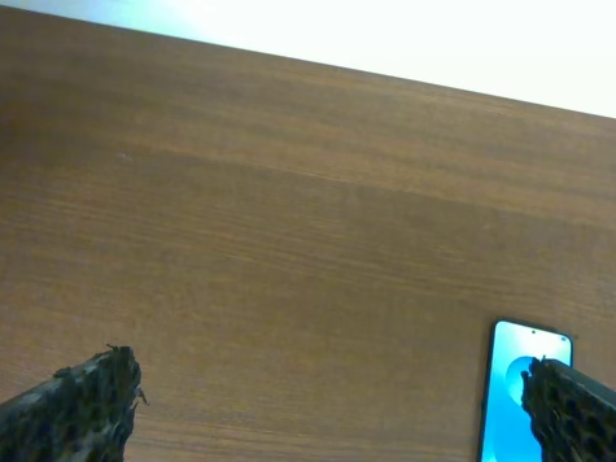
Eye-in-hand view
<question>is the phone left of the jaws
(Y/N)</question>
<answer>N</answer>
<question>Forward distance along the gripper's pointing direction, fingertips to the phone? A rough figure will do.</question>
<answer>229 mm</answer>
